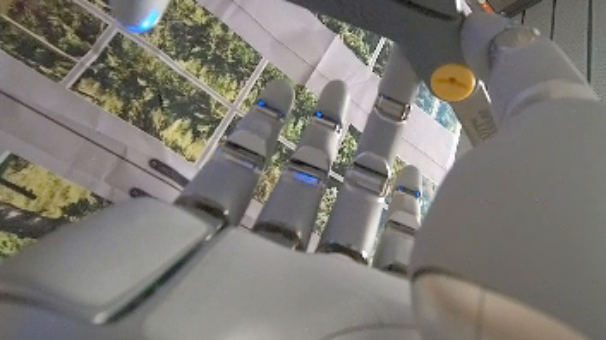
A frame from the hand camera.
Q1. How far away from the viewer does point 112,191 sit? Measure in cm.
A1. Depth: 62.9 centimetres.

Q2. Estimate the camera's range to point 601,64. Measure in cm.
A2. It's about 142.1 centimetres away.

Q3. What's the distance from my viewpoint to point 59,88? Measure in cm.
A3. I'd say 62.7 centimetres.

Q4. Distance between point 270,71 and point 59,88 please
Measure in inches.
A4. 12.1 inches or so.

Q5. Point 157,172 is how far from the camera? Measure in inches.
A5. It's about 25.7 inches away.

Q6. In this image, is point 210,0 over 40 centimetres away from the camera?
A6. Yes

